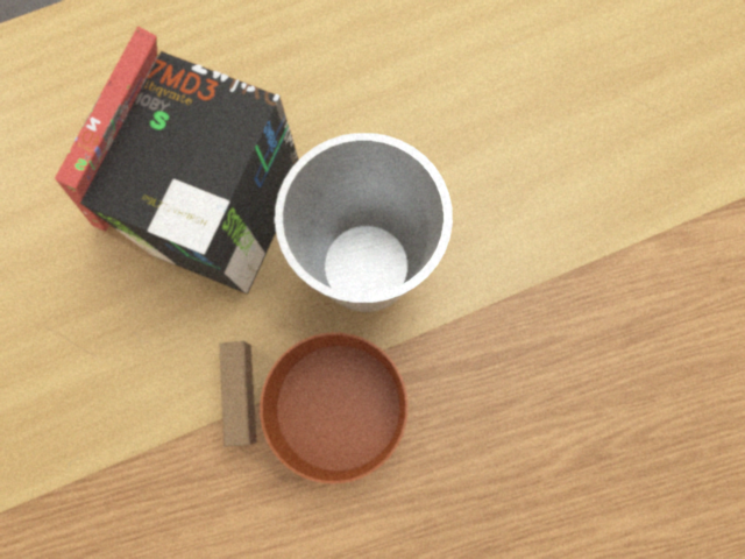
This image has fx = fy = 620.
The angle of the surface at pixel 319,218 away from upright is 7 deg.
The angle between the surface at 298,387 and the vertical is 90 deg.
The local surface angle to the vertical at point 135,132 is 90 deg.
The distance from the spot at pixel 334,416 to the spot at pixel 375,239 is 4 inches.
